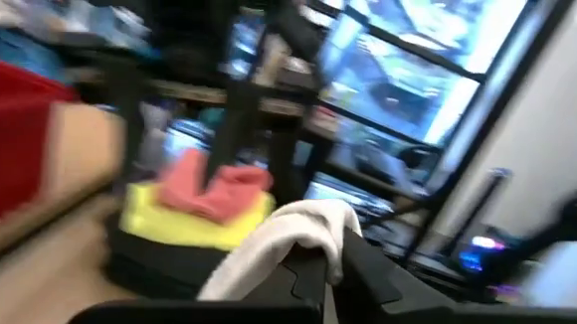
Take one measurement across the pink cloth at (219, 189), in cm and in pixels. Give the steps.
Physical span ≈ 14.6 cm
Edge pixels: (162, 173), (255, 200)
Span in pixels = sqrt((255 - 162)^2 + (200 - 173)^2) = 97 px
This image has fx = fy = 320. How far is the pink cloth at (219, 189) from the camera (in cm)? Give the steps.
Depth = focal length * physical span / span in pixels = 320 * 14.6 / 97 = 48.2 cm
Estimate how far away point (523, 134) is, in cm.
278.8
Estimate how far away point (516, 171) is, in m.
2.87
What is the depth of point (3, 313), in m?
0.39
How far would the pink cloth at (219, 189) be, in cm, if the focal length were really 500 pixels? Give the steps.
Depth = focal length * physical span / span in pixels = 500 * 14.6 / 97 = 75.3 cm
